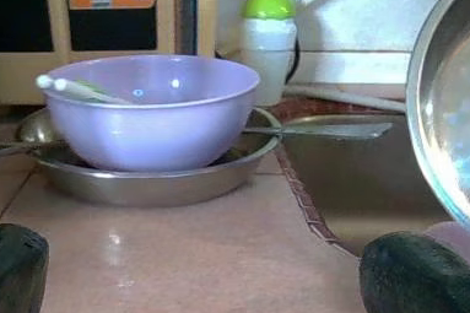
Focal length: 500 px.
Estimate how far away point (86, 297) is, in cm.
23.2
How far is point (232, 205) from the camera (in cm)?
30.9
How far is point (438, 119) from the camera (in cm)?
23.8
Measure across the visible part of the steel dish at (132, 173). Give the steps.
Actual size ≈ 13.2 cm
Edges: (45, 178), (256, 168)
Size in pixels = √((256 − 45)² + (178 − 168)²) = 211 px
